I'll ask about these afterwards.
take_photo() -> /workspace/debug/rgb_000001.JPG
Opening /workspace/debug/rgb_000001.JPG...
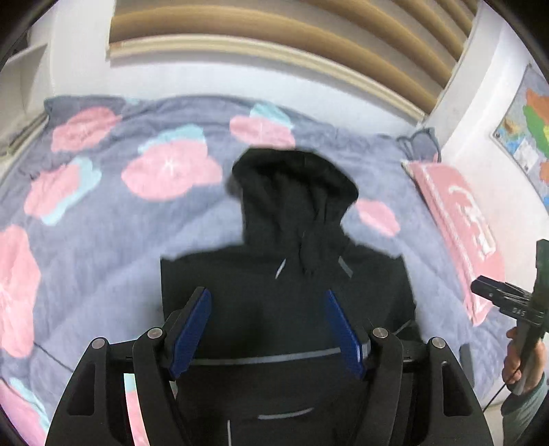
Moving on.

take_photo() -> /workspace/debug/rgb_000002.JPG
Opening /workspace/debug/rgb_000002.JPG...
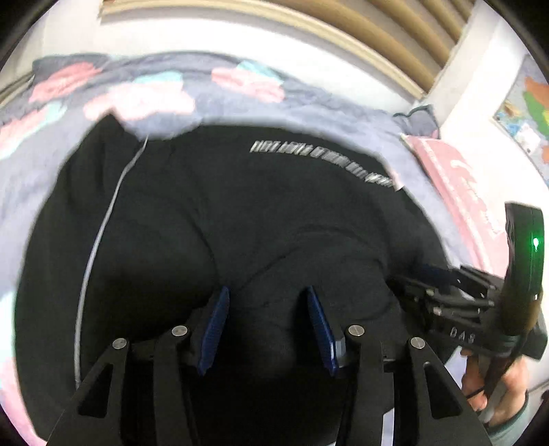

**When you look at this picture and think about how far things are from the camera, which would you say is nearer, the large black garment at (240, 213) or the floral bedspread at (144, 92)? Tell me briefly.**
The large black garment is nearer.

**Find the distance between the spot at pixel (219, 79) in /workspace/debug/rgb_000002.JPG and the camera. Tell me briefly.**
Estimated at 17.7 inches.

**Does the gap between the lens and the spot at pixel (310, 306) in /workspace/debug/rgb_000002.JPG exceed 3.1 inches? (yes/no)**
yes

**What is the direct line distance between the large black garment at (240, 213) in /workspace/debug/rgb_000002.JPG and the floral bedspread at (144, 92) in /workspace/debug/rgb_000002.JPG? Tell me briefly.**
15.9 inches or so.

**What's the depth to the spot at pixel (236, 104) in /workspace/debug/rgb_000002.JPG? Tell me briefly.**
About 15.7 inches.

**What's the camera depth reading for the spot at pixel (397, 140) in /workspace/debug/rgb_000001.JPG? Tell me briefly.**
Close to 34.0 inches.

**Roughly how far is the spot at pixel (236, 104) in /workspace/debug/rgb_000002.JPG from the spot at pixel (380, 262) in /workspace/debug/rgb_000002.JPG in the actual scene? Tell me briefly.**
16.6 inches or so.

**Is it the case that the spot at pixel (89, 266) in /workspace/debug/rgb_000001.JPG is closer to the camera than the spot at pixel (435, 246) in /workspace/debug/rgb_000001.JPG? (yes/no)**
yes

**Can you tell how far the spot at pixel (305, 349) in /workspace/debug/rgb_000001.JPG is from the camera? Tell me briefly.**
I'd estimate 11.4 inches.

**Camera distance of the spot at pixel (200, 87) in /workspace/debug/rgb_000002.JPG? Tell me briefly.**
15.5 inches, roughly.

